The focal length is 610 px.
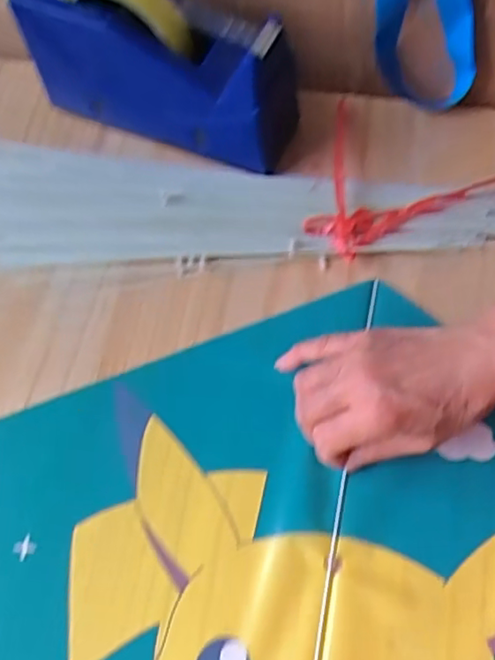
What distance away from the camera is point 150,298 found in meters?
0.479

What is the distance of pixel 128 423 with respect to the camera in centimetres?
41.2

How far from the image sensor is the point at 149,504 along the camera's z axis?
1.278 ft

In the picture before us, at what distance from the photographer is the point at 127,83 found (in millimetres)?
498

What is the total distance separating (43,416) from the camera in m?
0.420

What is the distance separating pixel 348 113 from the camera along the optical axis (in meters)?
0.529

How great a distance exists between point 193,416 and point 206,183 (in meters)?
0.198

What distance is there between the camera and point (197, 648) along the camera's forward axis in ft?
1.137

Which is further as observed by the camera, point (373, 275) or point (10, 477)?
point (373, 275)

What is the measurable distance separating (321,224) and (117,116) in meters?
0.204

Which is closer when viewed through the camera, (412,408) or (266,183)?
(412,408)

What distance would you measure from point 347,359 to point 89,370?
0.245 metres

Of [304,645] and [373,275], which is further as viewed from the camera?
[373,275]

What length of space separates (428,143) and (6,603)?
0.483 m

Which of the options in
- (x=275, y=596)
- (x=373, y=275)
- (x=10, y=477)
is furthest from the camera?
(x=373, y=275)

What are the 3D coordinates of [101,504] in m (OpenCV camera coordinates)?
(-0.095, 0.114, 0.394)

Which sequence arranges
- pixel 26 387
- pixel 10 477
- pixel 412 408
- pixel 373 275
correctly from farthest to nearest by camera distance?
pixel 26 387 > pixel 373 275 > pixel 10 477 > pixel 412 408

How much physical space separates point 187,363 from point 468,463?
204 mm

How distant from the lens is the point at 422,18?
0.488 metres

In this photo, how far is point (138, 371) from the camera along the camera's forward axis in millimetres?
433

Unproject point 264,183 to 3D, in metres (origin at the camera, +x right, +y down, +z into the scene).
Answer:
(0.014, -0.115, 0.499)

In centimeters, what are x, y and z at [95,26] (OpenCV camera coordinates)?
(-10.6, -21.2, 46.7)

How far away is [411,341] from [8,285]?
0.303 m
